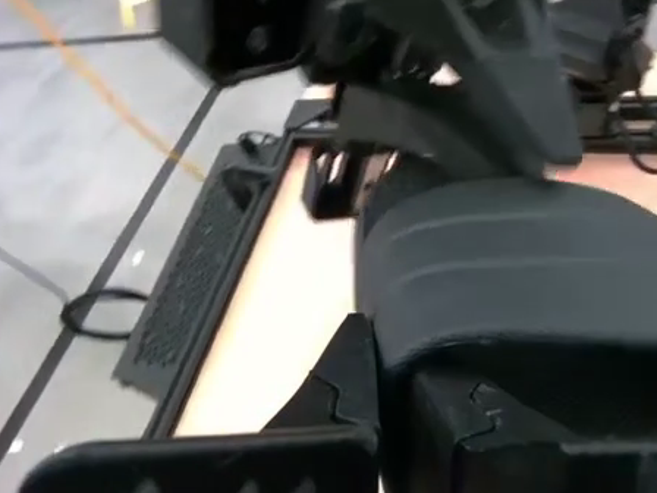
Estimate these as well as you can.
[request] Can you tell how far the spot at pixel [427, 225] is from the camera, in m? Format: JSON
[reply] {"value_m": 0.115}
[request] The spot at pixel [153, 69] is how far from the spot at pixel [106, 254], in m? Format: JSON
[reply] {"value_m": 1.289}
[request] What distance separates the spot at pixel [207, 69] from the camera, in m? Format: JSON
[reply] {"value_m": 0.157}
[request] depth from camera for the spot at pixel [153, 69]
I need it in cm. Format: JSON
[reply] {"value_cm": 268.7}
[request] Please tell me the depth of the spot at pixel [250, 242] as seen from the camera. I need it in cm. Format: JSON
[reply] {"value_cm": 58.1}
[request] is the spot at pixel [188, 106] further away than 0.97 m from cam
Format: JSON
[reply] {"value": true}
